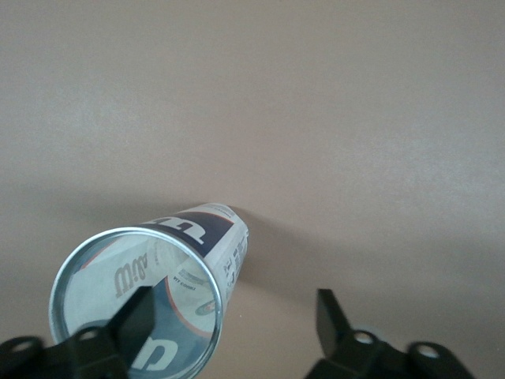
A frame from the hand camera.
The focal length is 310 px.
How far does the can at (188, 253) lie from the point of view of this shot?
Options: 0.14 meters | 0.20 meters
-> 0.14 meters
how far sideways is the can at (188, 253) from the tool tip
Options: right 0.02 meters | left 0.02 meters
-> left 0.02 meters
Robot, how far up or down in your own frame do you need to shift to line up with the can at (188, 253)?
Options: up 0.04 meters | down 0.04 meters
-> up 0.04 meters
